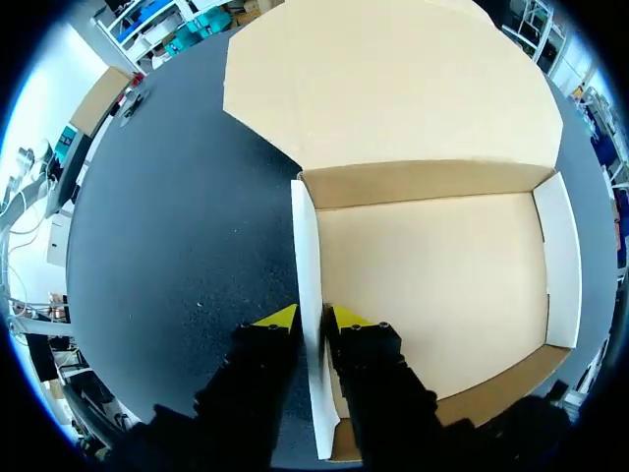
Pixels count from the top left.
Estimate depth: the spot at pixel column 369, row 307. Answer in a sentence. It's 10.4 cm away.
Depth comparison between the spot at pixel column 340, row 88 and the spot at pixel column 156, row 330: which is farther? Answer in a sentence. It would be the spot at pixel column 156, row 330.
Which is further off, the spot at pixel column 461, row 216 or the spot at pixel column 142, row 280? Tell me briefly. The spot at pixel column 142, row 280, I'd say.
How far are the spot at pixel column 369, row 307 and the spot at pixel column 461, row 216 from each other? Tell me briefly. Best guess: 7.7 cm.
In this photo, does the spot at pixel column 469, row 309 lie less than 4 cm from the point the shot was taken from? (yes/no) No
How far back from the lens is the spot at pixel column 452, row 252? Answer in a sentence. I'd say 10.0 cm.
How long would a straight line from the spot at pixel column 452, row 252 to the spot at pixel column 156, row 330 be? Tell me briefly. Close to 22.1 cm.
